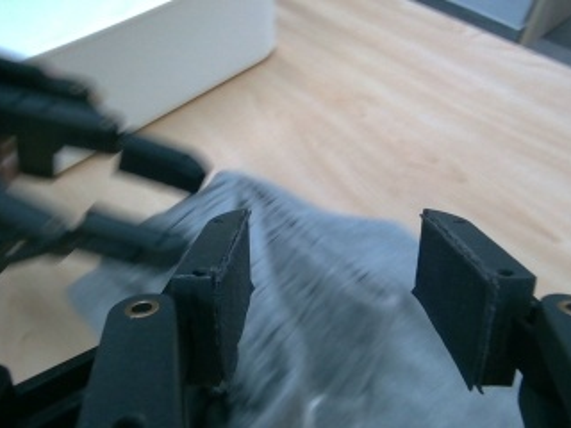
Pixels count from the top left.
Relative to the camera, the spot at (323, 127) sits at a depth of 32 centimetres.
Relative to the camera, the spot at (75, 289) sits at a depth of 25 centimetres.
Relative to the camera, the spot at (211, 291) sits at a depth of 7 centimetres.
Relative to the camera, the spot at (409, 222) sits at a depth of 26 centimetres.
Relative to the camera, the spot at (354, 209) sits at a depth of 27 centimetres.
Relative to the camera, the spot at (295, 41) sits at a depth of 40 centimetres.
